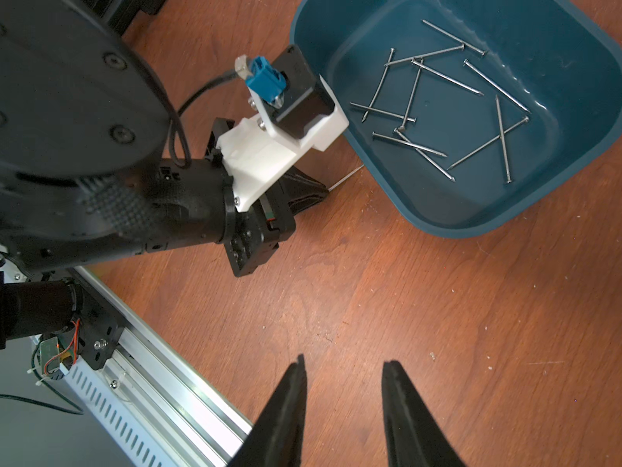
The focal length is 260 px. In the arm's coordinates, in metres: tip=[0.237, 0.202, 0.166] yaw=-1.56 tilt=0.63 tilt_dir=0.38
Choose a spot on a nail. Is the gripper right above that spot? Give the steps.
Nail: pixel (466, 62)
Spot straight below the gripper: (391, 309)
Offset right in the picture ≈ 0.073 m
Offset up in the picture ≈ 0.213 m
Picture right, in the arm's axes = (cos(yaw), sin(yaw)) = (cos(-1.56), sin(-1.56)) = (0.011, -1.000)
Picture up, in the arm's axes = (-sin(yaw), cos(yaw)) = (1.000, 0.011)
Move = offset right * picture right + offset up * picture up = 0.073 * (0.011, -1.000) + 0.213 * (1.000, 0.011) = (0.214, -0.071) m
New position = tip + move = (0.237, 0.202) + (0.214, -0.071) = (0.451, 0.131) m
Distance to move = sqrt(0.214^2 + (-0.071)^2) = 0.225 m
Lined up (within 0.02 m)? 0.225 >= 0.02, so no
